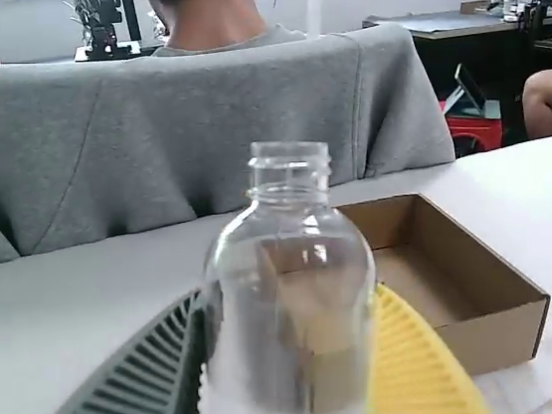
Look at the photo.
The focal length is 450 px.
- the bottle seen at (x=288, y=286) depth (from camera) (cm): 10.1
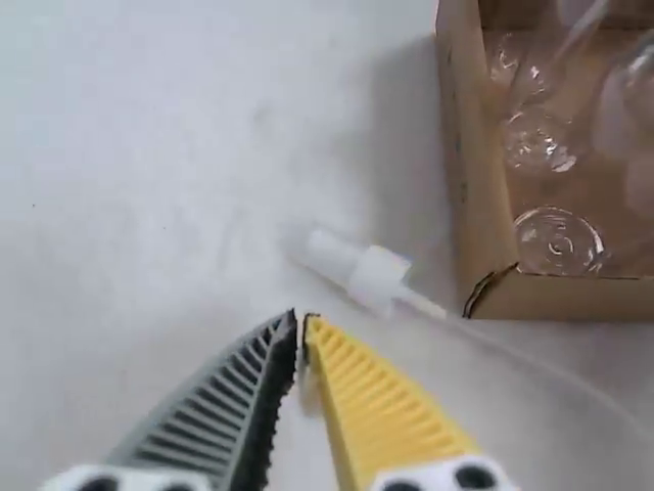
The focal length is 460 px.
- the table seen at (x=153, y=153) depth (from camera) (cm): 21.0
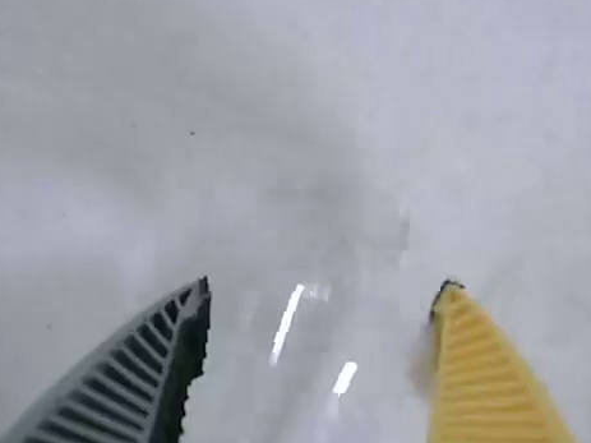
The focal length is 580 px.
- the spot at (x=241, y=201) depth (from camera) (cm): 14.8
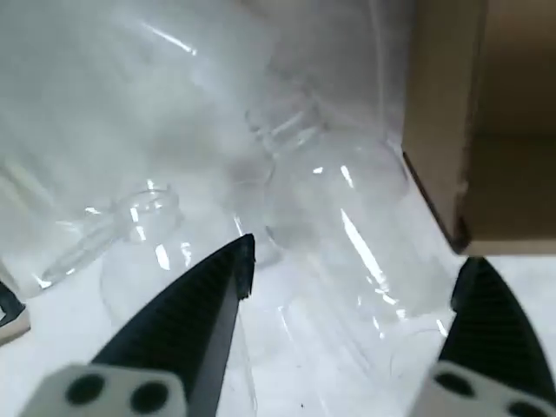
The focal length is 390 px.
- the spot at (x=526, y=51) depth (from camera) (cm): 13.5
